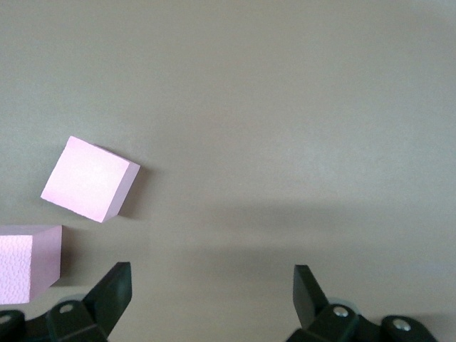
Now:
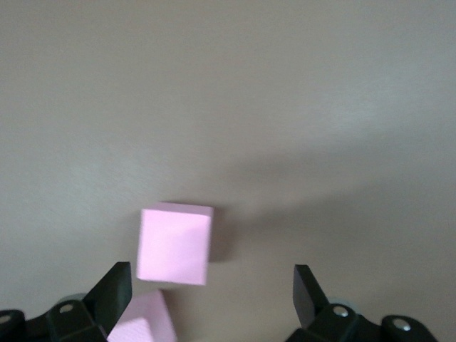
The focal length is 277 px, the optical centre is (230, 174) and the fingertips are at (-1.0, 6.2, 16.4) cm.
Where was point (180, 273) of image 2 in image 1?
[83, 204]
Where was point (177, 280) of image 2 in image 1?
[77, 210]
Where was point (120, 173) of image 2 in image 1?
[62, 104]
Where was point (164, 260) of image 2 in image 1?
[72, 188]
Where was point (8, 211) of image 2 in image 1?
out of view
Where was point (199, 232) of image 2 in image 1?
[116, 175]
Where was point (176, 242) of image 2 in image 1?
[90, 175]
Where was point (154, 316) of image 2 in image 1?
[43, 239]
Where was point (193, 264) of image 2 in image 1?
[99, 201]
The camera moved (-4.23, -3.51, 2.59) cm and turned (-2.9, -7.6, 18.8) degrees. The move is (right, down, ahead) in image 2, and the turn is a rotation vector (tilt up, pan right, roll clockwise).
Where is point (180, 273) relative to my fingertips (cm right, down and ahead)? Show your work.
In image 1: (83, 204)
Lens distortion: small
With the camera's turn undone = (83, 204) rotated by (2.9, 7.6, -18.8) degrees = (141, 226)
Parallax in y = 226 − 273 = -47 px
Pixels from centre = 226 − 174 = 52 px
Depth = (focal length × move down − pixels from centre × move ahead) / parallax = (277 × (-3.51) − 52 × 2.59) / (-47) = (-972.27 − 134.68) / (-47) = -1106.95 / (-47) = 23.6 cm
Right of the camera = (x − centre x) × depth / focal length = (180 − 230) × 23.6 / 277 = -4.3 cm
Down from the camera = (y − centre y) × depth / focal length = (273 − 174) × 23.6 / 277 = 8.4 cm
Offset = (right, down, depth) − fingertips = (-4.3, 8.4, 23.6) − (-1.0, 6.2, 16.4) = (-3.3, 2.2, 7.2) cm
Between the fingers? no
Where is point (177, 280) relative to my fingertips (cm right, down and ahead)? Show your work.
In image 1: (77, 210)
Lens distortion: small
With the camera's turn undone = (77, 210) rotated by (2.9, 7.6, -18.8) degrees = (138, 233)
Parallax in y = 233 − 280 = -47 px
Pixels from centre = 233 − 174 = 59 px
Depth = (focal length × move down − pixels from centre × move ahead) / parallax = (277 × (-3.51) − 59 × 2.59) / (-47) = (-972.27 − 152.81) / (-47) = -1125.08 / (-47) = 23.9 cm
Right of the camera = (x − centre x) × depth / focal length = (177 − 230) × 23.9 / 277 = -4.6 cm
Down from the camera = (y − centre y) × depth / focal length = (280 − 174) × 23.9 / 277 = 9.1 cm
Offset = (right, down, depth) − fingertips = (-4.6, 9.1, 23.9) − (-1.0, 6.2, 16.4) = (-3.6, 2.9, 7.5) cm
Between the fingers? no
